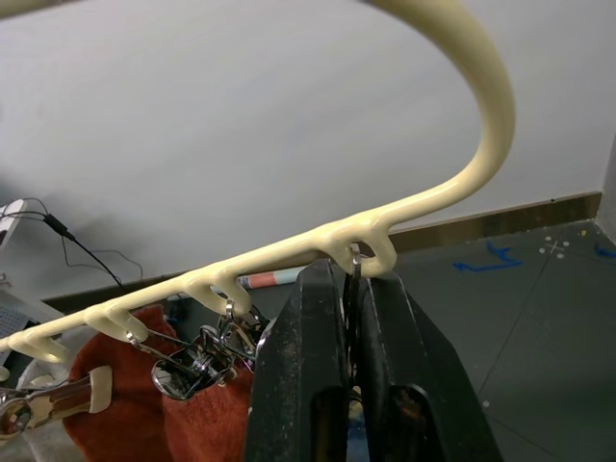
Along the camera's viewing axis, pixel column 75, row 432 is 0.137 m out.
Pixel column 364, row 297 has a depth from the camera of 0.080 m.
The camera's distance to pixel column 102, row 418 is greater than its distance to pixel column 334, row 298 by 0.063 m.
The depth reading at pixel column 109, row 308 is 0.109 m.
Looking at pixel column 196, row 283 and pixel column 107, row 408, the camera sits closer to pixel column 196, row 283.
